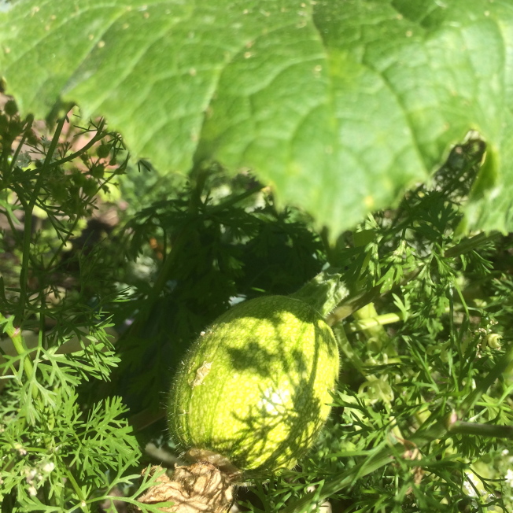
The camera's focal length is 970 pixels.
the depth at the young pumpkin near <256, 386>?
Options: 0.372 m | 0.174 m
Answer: 0.372 m
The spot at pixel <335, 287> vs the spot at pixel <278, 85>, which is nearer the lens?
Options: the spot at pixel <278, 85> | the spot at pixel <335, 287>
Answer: the spot at pixel <278, 85>
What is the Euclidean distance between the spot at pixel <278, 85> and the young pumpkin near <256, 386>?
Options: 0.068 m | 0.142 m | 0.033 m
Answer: 0.142 m
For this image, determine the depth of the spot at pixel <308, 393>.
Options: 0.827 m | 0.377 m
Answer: 0.377 m
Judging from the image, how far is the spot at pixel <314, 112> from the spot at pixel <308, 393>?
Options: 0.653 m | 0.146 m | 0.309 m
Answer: 0.146 m
